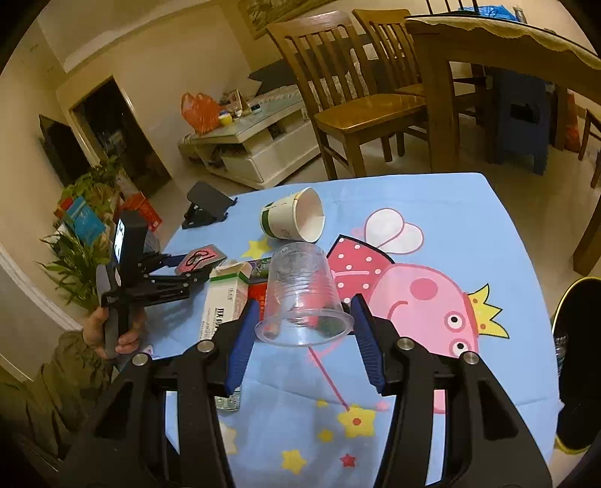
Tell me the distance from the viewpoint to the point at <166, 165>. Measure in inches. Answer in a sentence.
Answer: The distance from the camera to the point at <166, 165> is 108 in.
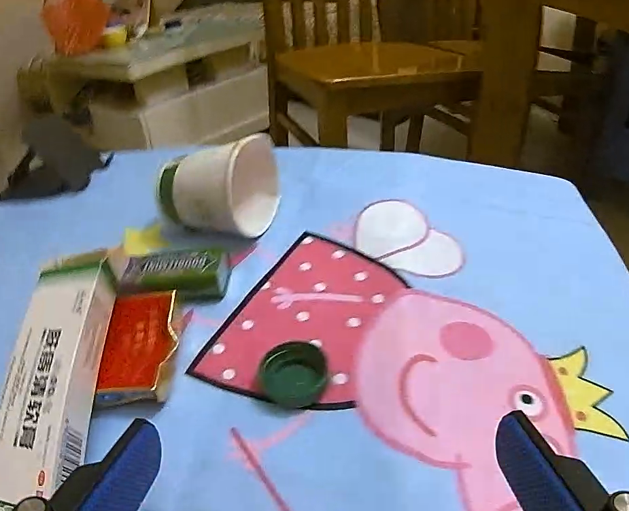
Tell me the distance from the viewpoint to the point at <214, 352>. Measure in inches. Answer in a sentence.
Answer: The distance from the camera to the point at <214, 352> is 8 in.
